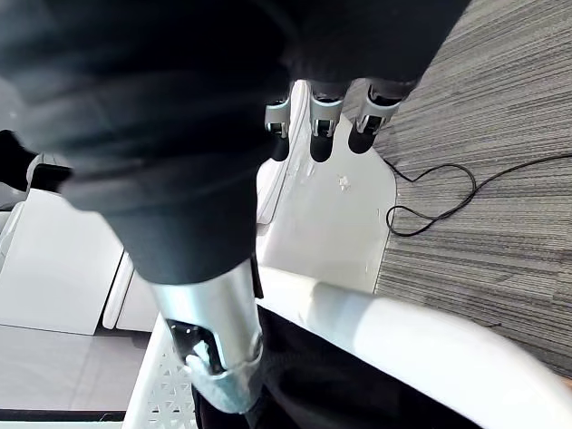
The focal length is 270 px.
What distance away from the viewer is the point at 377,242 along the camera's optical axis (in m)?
0.767

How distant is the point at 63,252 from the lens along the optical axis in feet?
1.364

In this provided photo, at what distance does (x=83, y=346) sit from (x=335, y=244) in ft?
1.743

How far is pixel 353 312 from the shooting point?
0.376ft

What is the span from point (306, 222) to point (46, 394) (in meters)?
0.494

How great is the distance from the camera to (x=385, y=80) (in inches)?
3.14

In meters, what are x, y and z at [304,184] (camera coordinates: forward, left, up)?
(0.610, -0.040, 0.066)

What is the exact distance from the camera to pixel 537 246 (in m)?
0.520

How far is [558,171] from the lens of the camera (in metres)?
0.534

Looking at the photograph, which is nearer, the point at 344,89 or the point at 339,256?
the point at 344,89

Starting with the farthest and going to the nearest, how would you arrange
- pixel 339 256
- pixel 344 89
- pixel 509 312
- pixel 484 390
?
pixel 339 256
pixel 509 312
pixel 344 89
pixel 484 390

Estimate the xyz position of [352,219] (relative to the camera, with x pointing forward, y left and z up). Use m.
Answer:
(0.709, -0.170, -0.015)

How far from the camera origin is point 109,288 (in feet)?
1.454

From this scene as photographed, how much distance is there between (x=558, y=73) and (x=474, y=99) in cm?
17.4

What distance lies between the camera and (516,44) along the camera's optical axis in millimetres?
694

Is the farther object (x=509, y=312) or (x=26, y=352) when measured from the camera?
(x=509, y=312)

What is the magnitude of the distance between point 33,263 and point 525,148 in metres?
0.944

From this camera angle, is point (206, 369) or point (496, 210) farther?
point (496, 210)

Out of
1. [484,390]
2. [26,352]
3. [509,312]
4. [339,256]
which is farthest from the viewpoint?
[339,256]

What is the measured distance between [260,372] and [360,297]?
0.214 feet

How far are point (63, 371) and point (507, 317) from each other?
0.741 metres

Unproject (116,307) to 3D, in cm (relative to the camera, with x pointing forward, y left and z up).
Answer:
(44.1, 28.2, -15.6)

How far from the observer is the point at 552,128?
0.568m
